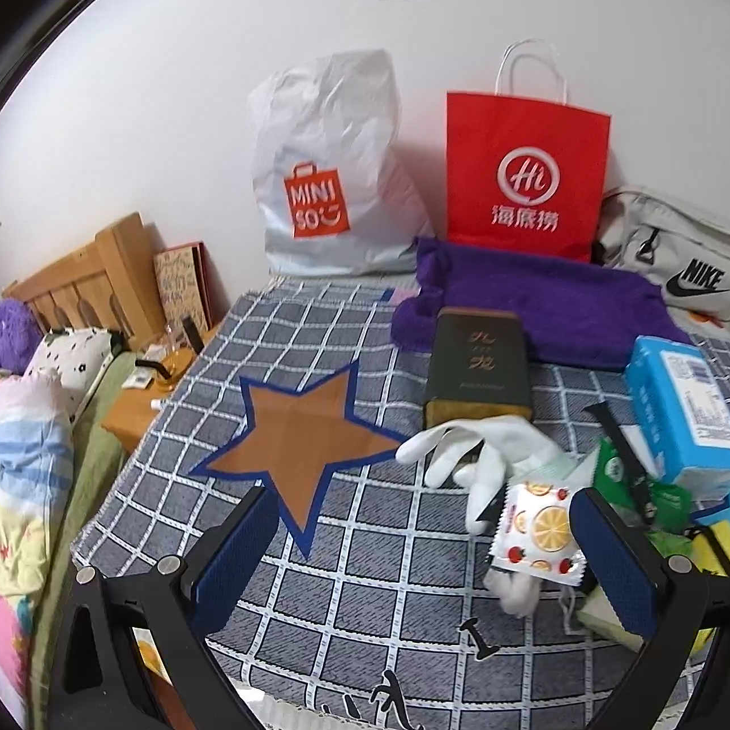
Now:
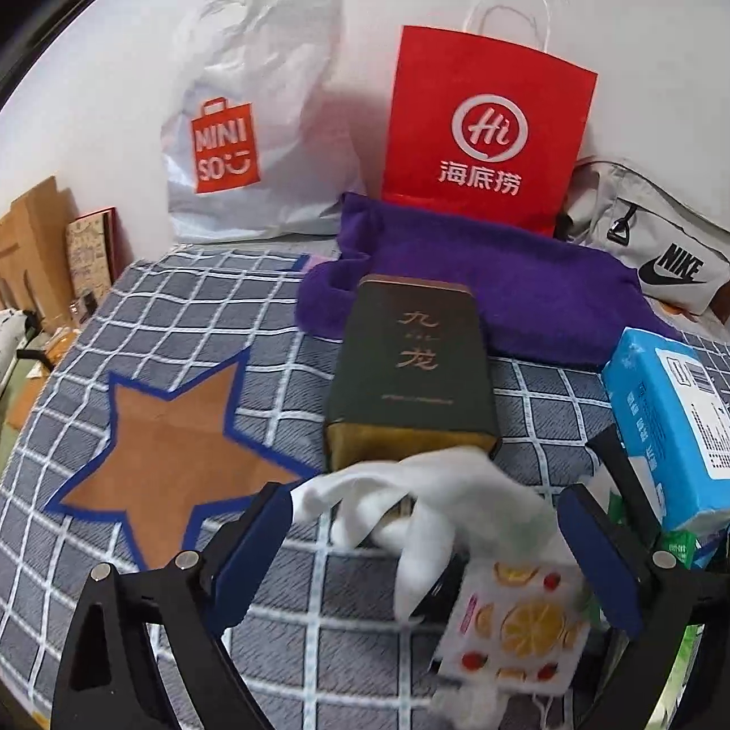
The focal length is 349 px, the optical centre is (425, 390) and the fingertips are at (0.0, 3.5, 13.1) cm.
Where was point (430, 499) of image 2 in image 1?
[490, 440]
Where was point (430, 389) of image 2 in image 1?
[490, 380]
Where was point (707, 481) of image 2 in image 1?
[692, 446]
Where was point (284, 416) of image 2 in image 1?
[389, 405]
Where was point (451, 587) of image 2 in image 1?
[501, 501]
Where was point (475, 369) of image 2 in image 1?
[519, 368]
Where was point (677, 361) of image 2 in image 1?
[679, 359]
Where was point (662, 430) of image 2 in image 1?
[660, 412]
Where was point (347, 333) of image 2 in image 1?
[434, 348]
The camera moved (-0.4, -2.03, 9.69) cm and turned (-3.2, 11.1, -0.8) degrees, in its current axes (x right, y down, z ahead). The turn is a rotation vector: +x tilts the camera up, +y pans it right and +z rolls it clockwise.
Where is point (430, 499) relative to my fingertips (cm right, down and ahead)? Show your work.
Same point in image 1: (490, 440)
Lens distortion: small
Corrected for the turn = (490, 440) rotated by (3.2, -11.1, 0.8) degrees = (421, 420)
Shift in y = 420 - 499 = -79 px
Pixels from centre = 420 - 390 = 30 px
Depth = (focal length * move down - pixels from centre * move ahead) / shift = (349 * (-2.03) - 30 * 9.69) / (-79) = (-708.47 - 290.7) / (-79) = -999.17 / (-79) = 12.6 cm
Right of the camera ~ 0.2 cm
Down from the camera ~ 4.1 cm
Offset = (right, down, depth) - fingertips = (0.2, 4.1, 12.6) - (0.0, 3.5, 13.1) = (0.2, 0.6, -0.5) cm
Between the fingers? yes
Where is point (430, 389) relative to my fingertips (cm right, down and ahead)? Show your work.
Same point in image 1: (490, 380)
Lens distortion: small
Corrected for the turn = (490, 380) rotated by (3.2, -11.1, 0.8) degrees = (422, 361)
Shift in y = 361 - 389 = -28 px
Pixels from centre = 361 - 390 = -29 px
Depth = (focal length * move down - pixels from centre * move ahead) / shift = (349 * (-2.03) - (-29) * 9.69) / (-28) = (-708.47 - (-281.01)) / (-28) = -427.46 / (-28) = 15.3 cm
Right of the camera = (x - centre x) * depth / focal length = (430 - 425) * 15.3 / 349 = 0.2 cm
Down from the camera = (y - centre y) * depth / focal length = (389 - 390) * 15.3 / 349 = 0.0 cm
Offset = (right, down, depth) - fingertips = (0.2, 0.0, 15.3) - (0.0, 3.5, 13.1) = (0.2, -3.5, 2.2) cm
Between the fingers? no
